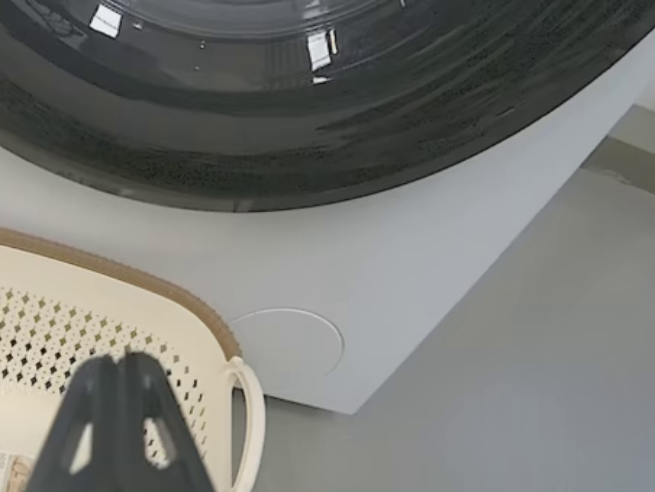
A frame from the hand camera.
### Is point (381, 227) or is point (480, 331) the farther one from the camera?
point (480, 331)

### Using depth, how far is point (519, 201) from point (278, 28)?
211 millimeters

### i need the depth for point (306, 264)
542 millimeters

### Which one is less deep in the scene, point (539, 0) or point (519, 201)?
point (539, 0)

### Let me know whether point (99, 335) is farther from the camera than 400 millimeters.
yes

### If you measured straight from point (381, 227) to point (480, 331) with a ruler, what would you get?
421 millimeters

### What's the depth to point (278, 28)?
424 millimeters

